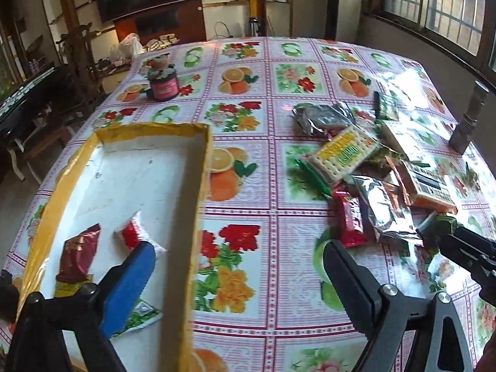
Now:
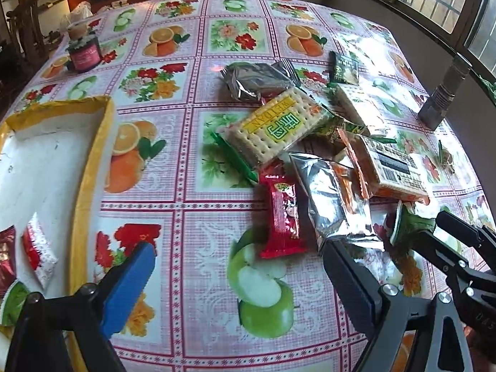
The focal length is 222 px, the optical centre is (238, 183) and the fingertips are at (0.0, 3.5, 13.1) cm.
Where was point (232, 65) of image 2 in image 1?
[299, 105]
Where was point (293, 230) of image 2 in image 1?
[359, 228]
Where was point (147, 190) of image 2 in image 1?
[246, 200]
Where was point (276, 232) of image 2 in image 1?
[347, 230]
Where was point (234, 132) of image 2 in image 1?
[312, 159]
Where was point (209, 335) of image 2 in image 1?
[297, 309]
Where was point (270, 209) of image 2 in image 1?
[341, 214]
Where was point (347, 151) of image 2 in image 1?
[394, 172]
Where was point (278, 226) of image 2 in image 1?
[348, 225]
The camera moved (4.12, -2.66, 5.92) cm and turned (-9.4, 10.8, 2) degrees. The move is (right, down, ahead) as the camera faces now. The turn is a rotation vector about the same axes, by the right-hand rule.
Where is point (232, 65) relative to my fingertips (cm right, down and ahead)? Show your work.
In image 1: (299, 105)
Lens distortion: too large to triangulate
Depth by eye ~ 28.2 cm
Right of the camera ~ -0.8 cm
Down from the camera ~ -16.8 cm
Offset = (right, down, depth) - fingertips = (-0.8, -16.8, 28.2) - (0.0, 3.5, 13.1) = (-0.8, -20.3, 15.1) cm
Between the fingers? no
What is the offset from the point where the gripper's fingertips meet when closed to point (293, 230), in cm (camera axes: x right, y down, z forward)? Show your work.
In image 1: (359, 228)
Lens distortion: too large to triangulate
Depth by eye ~ 15.5 cm
Right of the camera ~ 4.0 cm
Down from the camera ~ 3.4 cm
Offset = (right, down, depth) - fingertips = (4.0, 3.4, 15.5) - (0.0, 3.5, 13.1) = (4.0, -0.1, 2.4) cm
Between the fingers? no
